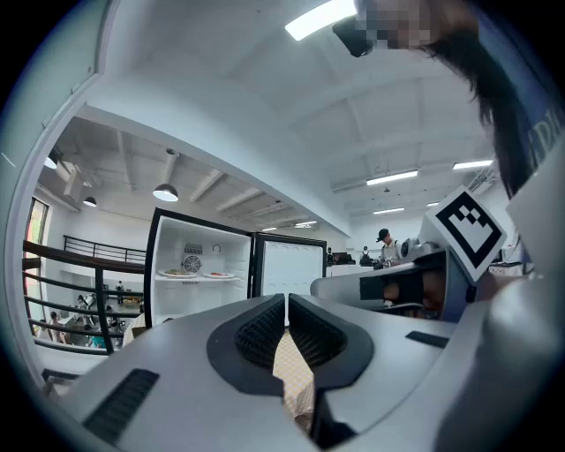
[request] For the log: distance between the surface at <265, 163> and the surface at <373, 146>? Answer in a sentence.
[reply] I get 253 cm.
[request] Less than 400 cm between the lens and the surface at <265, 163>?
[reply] yes
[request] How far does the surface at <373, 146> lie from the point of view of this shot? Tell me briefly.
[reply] Approximately 242 cm.
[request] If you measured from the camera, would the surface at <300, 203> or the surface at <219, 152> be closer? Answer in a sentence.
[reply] The closer one is the surface at <219, 152>.
